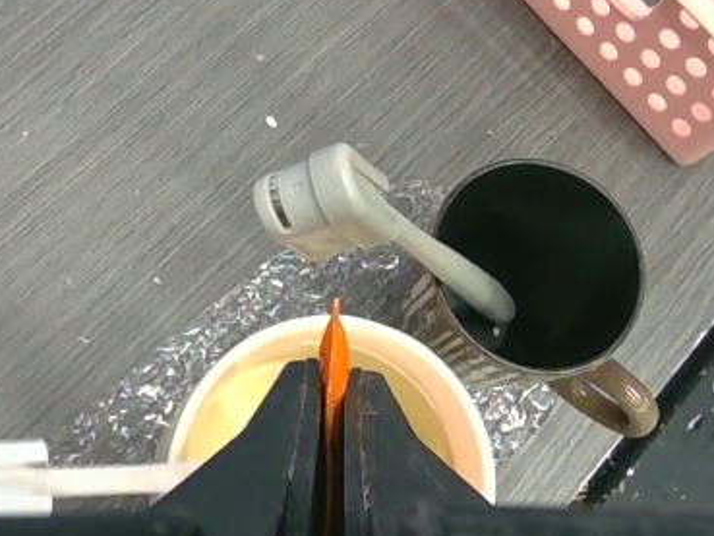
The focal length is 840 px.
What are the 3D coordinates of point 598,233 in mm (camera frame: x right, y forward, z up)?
(76, 266, 11)

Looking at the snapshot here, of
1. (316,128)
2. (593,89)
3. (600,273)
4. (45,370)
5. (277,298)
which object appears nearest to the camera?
(600,273)

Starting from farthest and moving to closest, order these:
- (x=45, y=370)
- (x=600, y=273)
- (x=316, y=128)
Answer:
(x=316, y=128), (x=45, y=370), (x=600, y=273)

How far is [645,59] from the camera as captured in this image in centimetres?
33.9

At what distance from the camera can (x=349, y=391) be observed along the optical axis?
0.415ft

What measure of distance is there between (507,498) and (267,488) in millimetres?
247

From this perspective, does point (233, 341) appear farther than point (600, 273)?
Yes

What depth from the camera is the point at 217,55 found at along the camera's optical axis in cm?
34.7

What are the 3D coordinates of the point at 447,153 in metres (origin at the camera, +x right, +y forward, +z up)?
(0.038, 0.354, 0.048)

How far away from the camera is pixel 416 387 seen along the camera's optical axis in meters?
0.24

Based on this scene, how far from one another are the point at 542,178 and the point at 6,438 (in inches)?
8.02

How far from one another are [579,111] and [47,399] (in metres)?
0.25

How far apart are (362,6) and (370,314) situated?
137mm

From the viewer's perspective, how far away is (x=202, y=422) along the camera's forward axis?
221 millimetres

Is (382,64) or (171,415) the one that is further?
(382,64)

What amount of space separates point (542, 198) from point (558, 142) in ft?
0.34

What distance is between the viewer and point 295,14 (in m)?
0.36

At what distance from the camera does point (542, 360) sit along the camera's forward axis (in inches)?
10.57

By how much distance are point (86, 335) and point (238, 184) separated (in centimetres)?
8.3

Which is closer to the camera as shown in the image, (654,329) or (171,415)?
(171,415)

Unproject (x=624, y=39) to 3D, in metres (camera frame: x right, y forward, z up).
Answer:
(0.108, 0.341, 0.092)

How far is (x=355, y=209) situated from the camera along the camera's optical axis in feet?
0.52

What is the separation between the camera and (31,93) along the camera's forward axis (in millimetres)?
328
